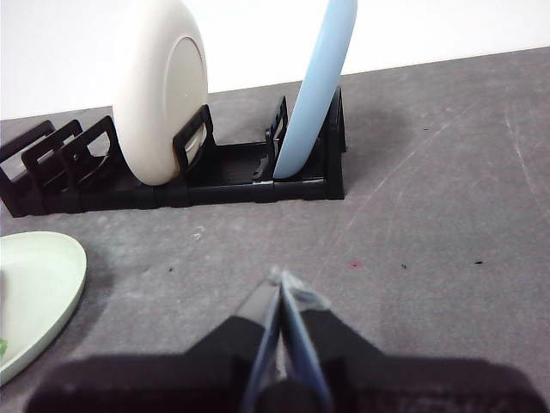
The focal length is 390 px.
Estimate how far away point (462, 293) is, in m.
0.268
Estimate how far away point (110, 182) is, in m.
0.492
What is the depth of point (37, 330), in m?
0.307
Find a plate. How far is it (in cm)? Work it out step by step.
Position in the image: (320, 83)
Opposite edges: (302, 84), (333, 95)
Size in the image = sqrt((333 - 302)^2 + (95 - 84)^2) = 33 px
Actual size ≈ 2.8 cm
Depth = focal length * actual size / size in the image = 390 * 2.8 / 33 = 33.1 cm
